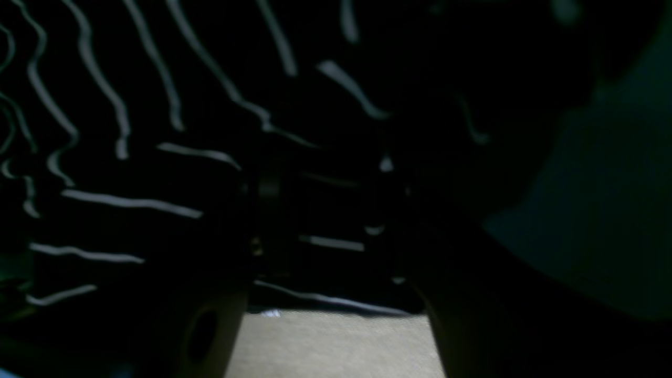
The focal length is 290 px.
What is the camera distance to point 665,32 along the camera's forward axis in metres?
0.075
